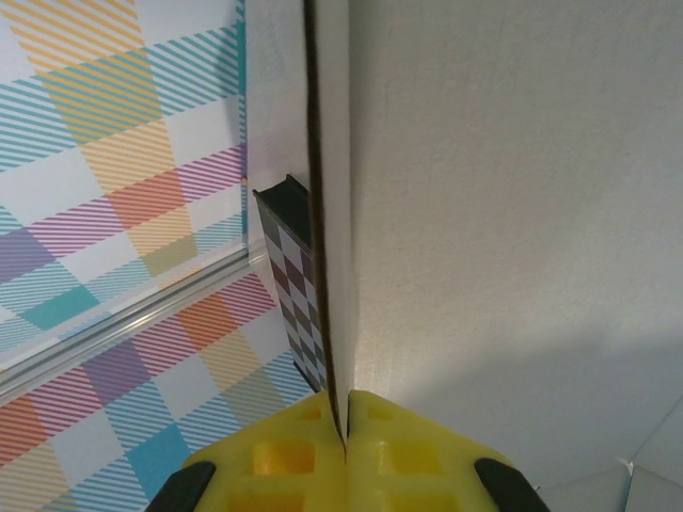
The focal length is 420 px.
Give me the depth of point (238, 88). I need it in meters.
Approx. 0.466 m
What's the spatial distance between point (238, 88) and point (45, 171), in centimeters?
Approx. 21.4 cm
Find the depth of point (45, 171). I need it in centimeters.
Approx. 41.0 cm
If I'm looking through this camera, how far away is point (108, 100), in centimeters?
Approx. 38.5 cm
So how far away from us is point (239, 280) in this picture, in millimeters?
Approx. 848 mm
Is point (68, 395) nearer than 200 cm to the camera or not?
Yes
